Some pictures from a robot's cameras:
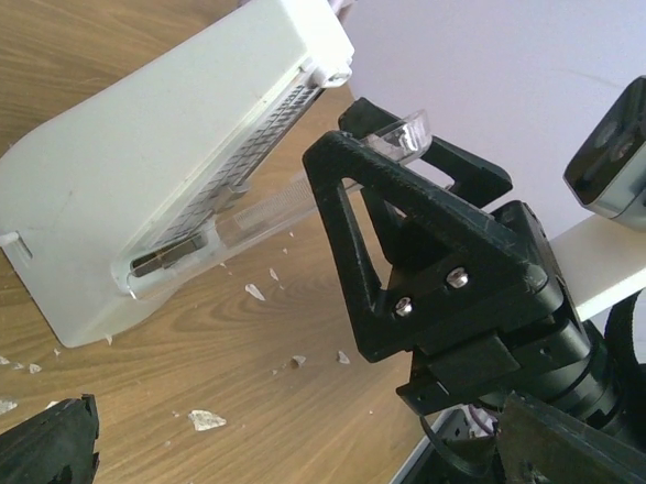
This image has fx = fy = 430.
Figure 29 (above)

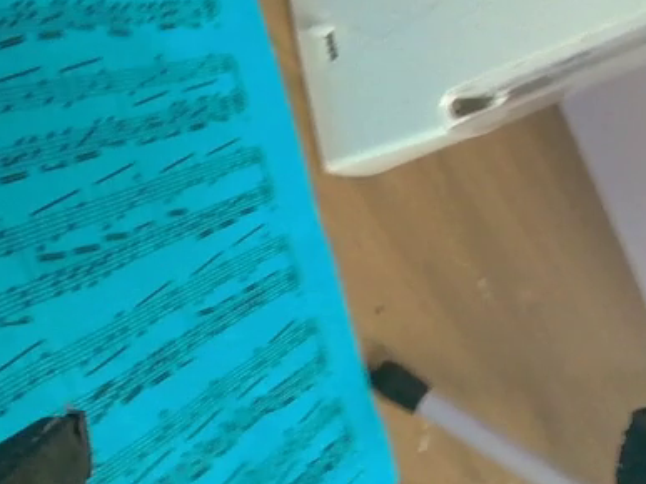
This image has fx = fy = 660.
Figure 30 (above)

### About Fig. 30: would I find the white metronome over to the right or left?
right

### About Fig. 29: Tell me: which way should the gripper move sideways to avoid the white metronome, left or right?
right

